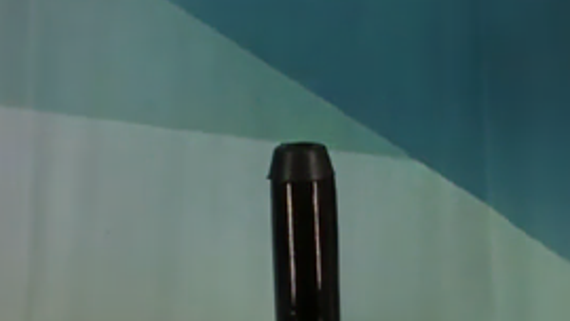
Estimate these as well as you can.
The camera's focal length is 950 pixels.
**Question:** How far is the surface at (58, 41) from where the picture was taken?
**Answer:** 46.0 centimeters

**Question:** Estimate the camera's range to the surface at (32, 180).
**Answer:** 45.3 centimeters

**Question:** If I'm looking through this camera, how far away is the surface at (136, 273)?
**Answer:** 44.6 centimeters

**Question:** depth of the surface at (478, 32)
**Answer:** 45.2 centimeters

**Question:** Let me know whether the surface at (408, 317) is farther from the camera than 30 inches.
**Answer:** no

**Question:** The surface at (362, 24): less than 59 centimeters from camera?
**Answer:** yes

